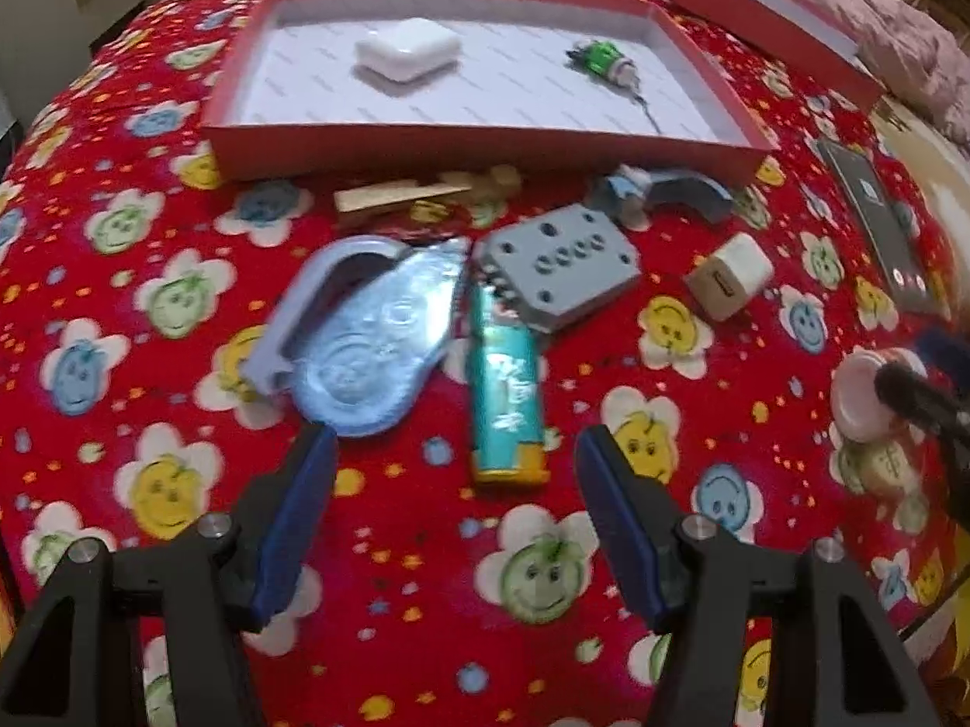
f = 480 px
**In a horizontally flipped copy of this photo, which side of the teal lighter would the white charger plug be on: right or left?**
left

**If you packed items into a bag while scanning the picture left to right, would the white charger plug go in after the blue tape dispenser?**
yes

